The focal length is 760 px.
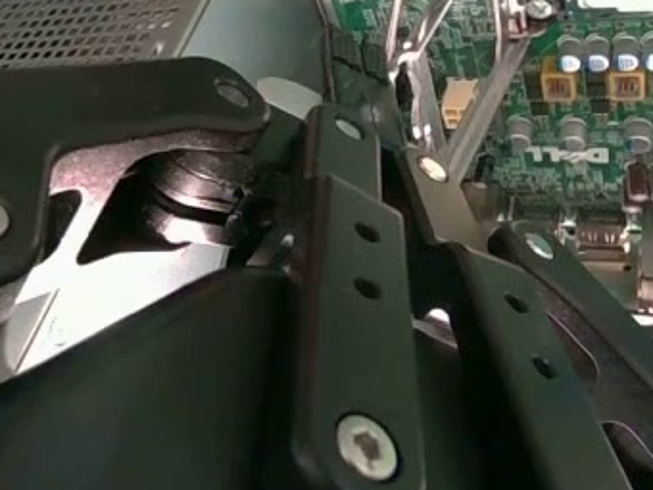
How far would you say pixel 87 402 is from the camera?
0.07 metres

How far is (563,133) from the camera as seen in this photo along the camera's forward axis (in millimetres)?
242

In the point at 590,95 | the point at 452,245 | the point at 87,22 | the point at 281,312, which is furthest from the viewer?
the point at 590,95

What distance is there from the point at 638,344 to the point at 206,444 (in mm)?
70

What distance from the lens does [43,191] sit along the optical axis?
0.08 metres

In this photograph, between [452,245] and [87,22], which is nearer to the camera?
[452,245]

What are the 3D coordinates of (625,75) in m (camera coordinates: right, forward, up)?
(0.082, 0.209, 0.047)

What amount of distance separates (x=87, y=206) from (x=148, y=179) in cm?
1.7

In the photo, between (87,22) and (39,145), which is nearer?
(39,145)

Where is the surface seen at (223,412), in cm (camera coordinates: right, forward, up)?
(-1.0, 7.4, -1.6)

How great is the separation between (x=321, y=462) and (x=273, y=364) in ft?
0.06

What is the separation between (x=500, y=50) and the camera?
21.6 cm

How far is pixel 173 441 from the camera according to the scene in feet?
0.22

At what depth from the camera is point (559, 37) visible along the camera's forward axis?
21.3cm

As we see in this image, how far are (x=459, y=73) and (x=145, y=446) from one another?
0.631 ft

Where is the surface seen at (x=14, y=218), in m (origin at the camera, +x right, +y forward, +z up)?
(-0.032, 0.077, 0.003)

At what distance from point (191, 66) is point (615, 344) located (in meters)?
0.07

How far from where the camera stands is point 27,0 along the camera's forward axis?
0.21 m

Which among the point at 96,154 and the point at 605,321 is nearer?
the point at 96,154

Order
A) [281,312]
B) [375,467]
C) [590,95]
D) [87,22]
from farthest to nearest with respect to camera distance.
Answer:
[590,95], [87,22], [281,312], [375,467]

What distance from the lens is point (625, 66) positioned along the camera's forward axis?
0.675ft

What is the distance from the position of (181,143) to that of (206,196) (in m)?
0.02

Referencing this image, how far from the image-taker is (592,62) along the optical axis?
0.680ft
